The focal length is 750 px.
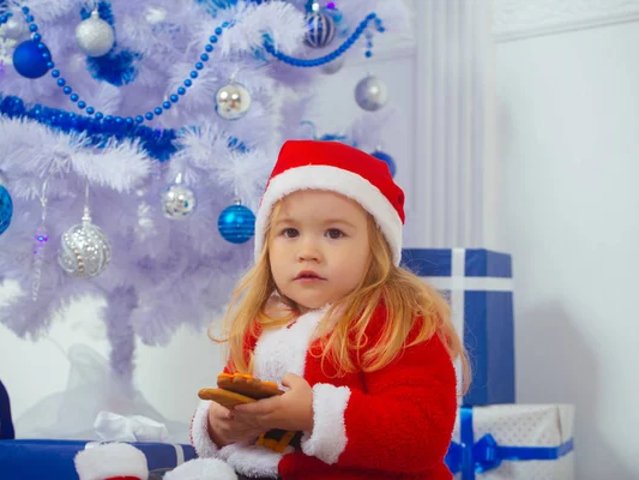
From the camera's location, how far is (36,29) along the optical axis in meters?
1.40

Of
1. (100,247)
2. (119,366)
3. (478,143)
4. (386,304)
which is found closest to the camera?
(386,304)

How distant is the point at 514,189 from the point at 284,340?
3.99ft

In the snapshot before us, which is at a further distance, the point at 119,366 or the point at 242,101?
the point at 119,366

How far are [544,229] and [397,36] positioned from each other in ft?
2.38

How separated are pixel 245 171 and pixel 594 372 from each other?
3.41 ft

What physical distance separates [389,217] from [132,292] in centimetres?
86

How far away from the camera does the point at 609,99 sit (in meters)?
1.90

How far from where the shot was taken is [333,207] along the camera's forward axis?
1.01m

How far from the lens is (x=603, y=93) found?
1.91m

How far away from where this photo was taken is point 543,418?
1.54 m

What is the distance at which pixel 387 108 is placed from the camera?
76.5 inches

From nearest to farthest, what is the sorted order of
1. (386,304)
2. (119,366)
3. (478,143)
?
(386,304)
(119,366)
(478,143)

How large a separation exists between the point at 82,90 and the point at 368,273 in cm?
83

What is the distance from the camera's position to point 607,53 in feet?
6.27

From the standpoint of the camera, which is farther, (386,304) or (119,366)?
(119,366)

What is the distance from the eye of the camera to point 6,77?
1568mm

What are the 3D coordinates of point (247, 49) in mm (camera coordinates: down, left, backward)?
(-372, 141, -1468)

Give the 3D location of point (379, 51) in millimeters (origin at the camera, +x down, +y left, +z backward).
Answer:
(-571, -181, -2274)

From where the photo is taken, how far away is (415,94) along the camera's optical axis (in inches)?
85.9

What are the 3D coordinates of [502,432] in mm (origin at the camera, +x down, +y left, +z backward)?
(390, -372, -1528)

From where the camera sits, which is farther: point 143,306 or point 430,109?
point 430,109

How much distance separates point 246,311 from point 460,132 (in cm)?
116
